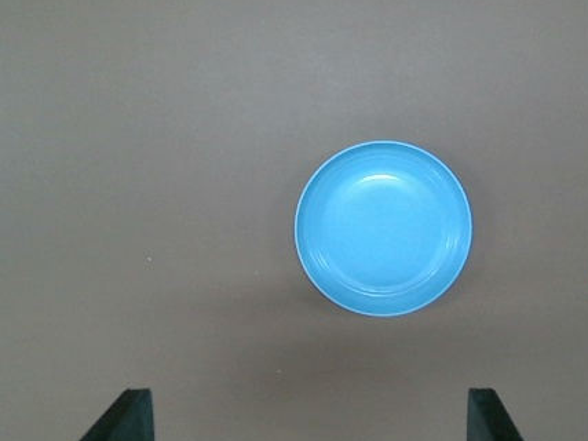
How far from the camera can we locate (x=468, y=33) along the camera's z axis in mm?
584

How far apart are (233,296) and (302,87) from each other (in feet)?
0.85

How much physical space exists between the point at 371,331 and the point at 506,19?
0.39m

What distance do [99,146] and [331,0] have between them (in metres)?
0.32

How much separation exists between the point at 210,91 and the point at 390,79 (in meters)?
0.21

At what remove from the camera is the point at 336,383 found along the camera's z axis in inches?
25.39

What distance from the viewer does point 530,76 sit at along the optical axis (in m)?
0.58

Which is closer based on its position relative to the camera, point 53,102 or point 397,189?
point 397,189

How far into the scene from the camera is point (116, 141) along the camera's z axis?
2.107ft

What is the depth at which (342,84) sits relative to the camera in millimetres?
606

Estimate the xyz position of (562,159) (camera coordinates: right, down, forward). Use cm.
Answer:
(31.0, -7.1, 58.6)

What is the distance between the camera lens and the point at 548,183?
0.59m

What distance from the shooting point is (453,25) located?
58.5 centimetres

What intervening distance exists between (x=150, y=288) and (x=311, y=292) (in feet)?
0.63

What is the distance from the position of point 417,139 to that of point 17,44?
47.9 centimetres

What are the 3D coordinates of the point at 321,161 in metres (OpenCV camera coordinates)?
(0.033, -0.068, 0.618)

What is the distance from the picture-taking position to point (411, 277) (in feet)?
2.00

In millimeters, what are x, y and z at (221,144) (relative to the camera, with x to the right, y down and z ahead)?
(-84, -89, 629)

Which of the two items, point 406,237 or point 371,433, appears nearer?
point 406,237

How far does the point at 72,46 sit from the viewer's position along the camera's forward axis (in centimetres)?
63.6
